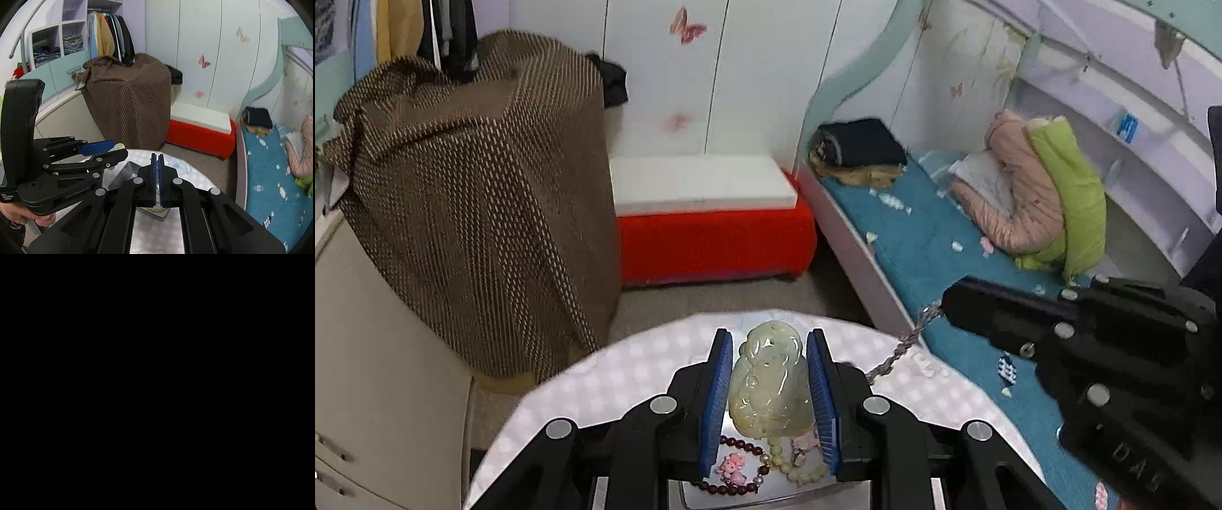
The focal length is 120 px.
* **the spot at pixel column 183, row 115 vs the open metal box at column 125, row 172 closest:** the open metal box at column 125, row 172
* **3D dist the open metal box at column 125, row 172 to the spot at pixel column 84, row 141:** 173 mm
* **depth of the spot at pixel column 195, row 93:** 1214 mm
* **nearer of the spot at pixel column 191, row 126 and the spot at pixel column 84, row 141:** the spot at pixel column 84, row 141
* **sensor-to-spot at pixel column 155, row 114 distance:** 864 mm
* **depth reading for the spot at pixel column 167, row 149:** 1288 mm
